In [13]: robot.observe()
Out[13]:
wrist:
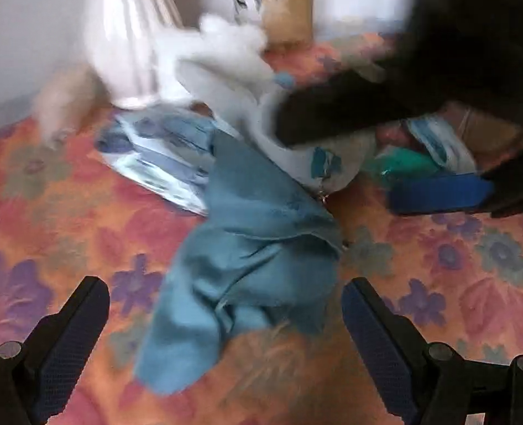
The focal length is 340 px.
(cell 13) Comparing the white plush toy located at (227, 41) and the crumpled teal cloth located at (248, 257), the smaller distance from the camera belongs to the crumpled teal cloth.
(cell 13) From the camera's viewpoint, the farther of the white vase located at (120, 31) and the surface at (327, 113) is the white vase located at (120, 31).
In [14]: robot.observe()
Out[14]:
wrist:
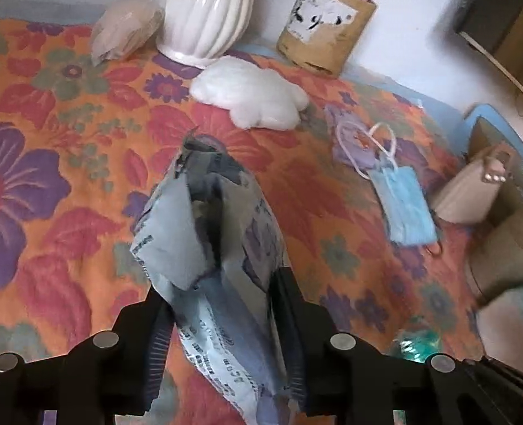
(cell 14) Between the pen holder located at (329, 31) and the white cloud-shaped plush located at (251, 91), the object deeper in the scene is the pen holder.
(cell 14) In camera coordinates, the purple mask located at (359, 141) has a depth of 306 millimeters.
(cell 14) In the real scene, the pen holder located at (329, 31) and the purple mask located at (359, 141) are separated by 154 millimeters, point to point.
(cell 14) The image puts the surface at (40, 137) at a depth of 182 millimeters.
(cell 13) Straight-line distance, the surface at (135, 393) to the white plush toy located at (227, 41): 234 millimeters.
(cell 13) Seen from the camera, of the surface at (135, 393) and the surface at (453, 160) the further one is the surface at (453, 160).
